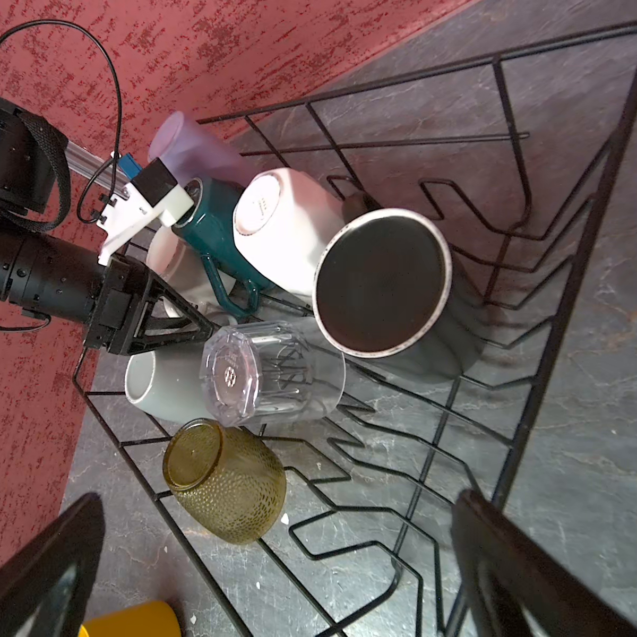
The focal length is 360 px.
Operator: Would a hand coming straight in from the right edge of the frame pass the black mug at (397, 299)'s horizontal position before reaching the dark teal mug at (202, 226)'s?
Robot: yes
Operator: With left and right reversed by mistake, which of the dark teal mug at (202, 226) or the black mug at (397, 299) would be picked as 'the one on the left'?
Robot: the black mug
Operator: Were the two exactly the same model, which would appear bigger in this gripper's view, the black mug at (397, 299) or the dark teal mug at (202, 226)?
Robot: the black mug
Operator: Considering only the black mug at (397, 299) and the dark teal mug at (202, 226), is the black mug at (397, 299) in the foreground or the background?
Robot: the foreground
